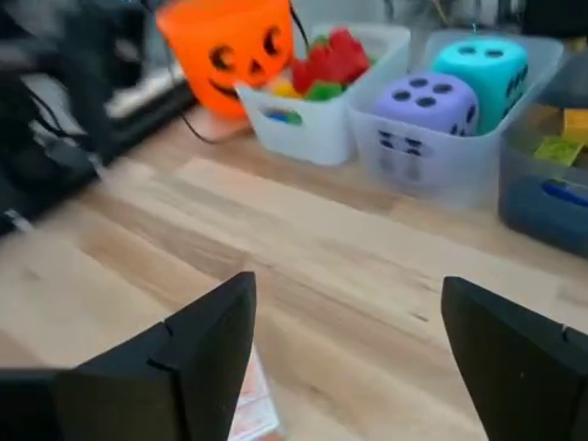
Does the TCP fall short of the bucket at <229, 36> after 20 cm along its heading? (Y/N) Y
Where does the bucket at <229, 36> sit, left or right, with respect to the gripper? To grasp the bucket at <229, 36>, the jaws have to slide left.
